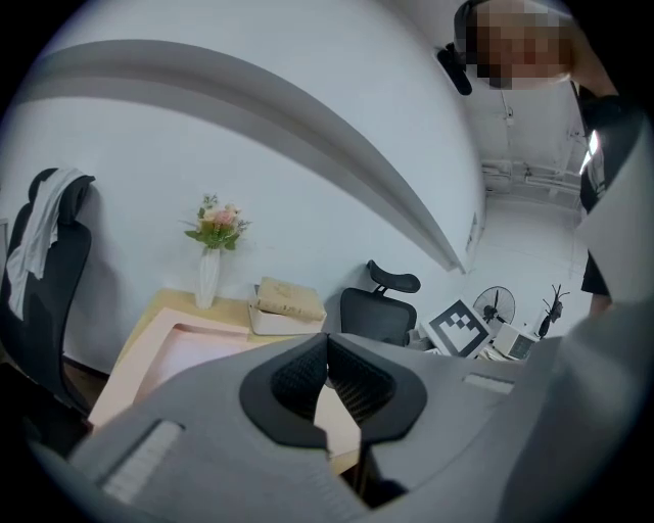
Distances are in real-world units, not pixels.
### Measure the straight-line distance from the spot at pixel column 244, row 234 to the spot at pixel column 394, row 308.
about 92.4 centimeters

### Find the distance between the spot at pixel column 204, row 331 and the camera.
about 32.4 centimeters

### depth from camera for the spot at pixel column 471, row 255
about 214.0 centimeters

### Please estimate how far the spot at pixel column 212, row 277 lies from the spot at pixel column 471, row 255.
about 337.3 centimeters

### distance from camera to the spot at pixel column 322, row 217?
about 67.4 centimeters

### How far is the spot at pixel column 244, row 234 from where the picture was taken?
about 52.9 centimeters

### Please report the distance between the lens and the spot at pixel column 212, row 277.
about 42.0 centimeters

